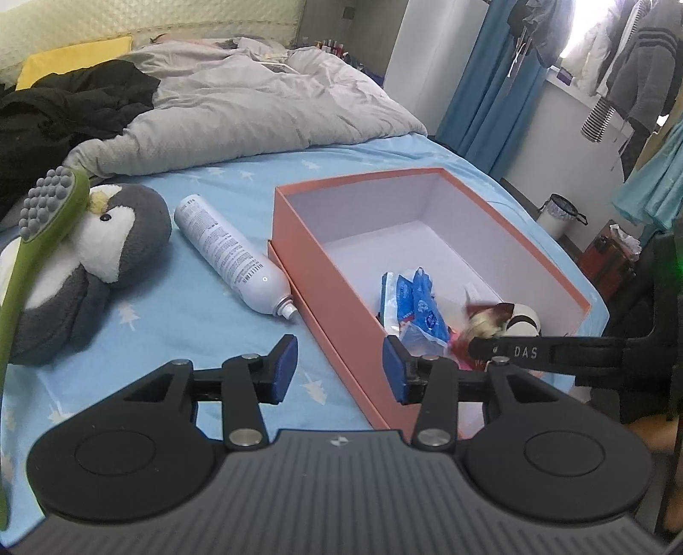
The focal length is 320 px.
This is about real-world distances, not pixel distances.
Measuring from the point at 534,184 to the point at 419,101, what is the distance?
3.393 ft

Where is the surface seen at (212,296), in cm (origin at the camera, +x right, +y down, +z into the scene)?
(-16.6, 3.6, 38.5)

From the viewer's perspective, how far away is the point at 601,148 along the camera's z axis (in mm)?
1460

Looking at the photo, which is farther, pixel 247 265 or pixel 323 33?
pixel 323 33

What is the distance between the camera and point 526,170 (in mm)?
2019

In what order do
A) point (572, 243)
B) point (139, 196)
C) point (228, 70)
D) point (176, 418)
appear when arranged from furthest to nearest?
point (572, 243) → point (228, 70) → point (139, 196) → point (176, 418)

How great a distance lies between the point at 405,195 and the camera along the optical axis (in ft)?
1.696

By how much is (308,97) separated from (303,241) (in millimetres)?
660

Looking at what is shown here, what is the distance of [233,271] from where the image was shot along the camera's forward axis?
0.369 m

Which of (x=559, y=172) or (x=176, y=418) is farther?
(x=559, y=172)

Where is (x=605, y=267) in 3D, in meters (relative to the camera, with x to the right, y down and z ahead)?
(1.330, -0.002, 1.208)

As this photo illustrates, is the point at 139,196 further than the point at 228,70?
No

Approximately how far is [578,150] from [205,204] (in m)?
2.269

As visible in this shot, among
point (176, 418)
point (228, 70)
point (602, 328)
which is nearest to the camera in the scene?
point (176, 418)

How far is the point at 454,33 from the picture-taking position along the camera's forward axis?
162.4 cm

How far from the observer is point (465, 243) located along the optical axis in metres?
0.520

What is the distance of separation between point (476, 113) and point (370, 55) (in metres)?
0.919

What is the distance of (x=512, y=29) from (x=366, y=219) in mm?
1795

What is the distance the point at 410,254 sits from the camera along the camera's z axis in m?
0.517

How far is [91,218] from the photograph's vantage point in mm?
286

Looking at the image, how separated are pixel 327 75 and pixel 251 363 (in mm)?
1089

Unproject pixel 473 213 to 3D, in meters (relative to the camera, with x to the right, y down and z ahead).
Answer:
(0.215, -0.089, 0.487)

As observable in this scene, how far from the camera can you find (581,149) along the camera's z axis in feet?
5.234
